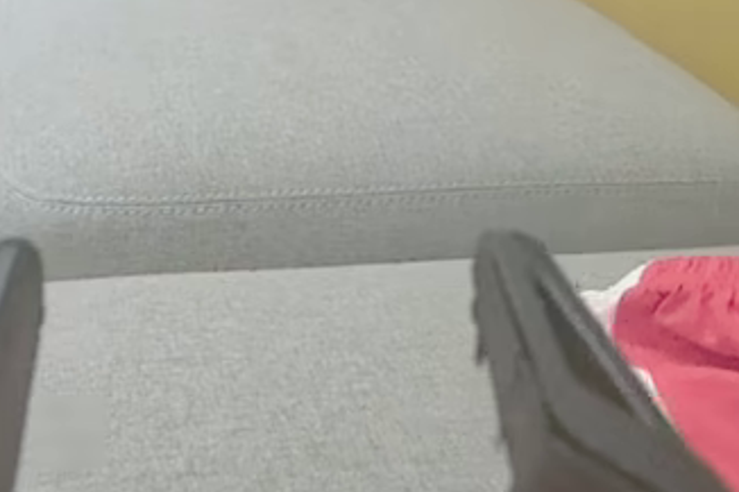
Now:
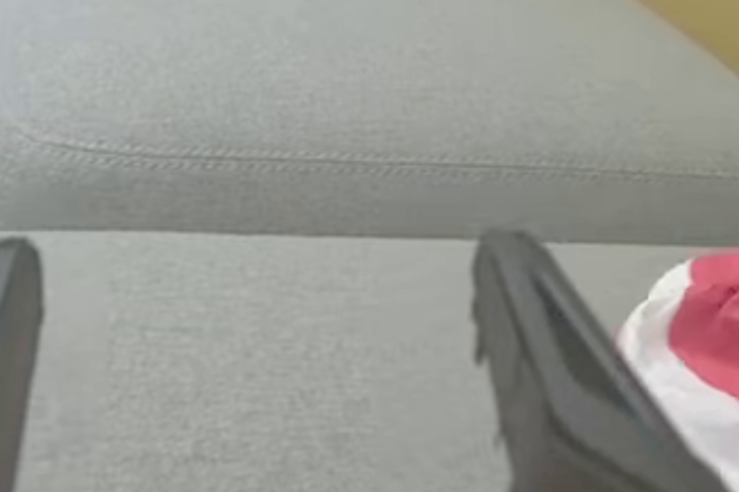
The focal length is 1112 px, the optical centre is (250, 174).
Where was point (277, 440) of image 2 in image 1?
[261, 453]
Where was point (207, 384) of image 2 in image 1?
[196, 407]
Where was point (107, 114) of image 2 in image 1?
[100, 168]
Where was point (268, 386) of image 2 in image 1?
[253, 406]
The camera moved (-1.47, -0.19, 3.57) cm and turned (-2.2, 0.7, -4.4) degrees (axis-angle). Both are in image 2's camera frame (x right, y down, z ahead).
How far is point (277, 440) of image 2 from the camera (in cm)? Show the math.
Same point in image 1: (261, 453)
Lens distortion: small
Corrected for the turn = (261, 453) rotated by (2.2, -0.7, 4.4) degrees = (228, 408)
Parallax in x = 228 - 277 = -49 px
Pixels from centre = 228 - 250 = -22 px
Depth = (focal length × move right - pixels from centre × move ahead) / parallax = (1112 × (-1.47) - (-22) × 3.57) / (-49) = (-1634.64 - (-78.54)) / (-49) = -1556.1 / (-49) = 31.8 cm
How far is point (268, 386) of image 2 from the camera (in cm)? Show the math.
Same point in image 1: (253, 406)
Lens distortion: small
Corrected for the turn = (253, 406) rotated by (2.2, -0.7, 4.4) degrees = (223, 361)
Parallax in x = 223 - 268 = -45 px
Pixels from centre = 223 - 250 = -27 px
Depth = (focal length × move right - pixels from centre × move ahead) / parallax = (1112 × (-1.47) - (-27) × 3.57) / (-45) = (-1634.64 - (-96.39)) / (-45) = -1538.25 / (-45) = 34.2 cm
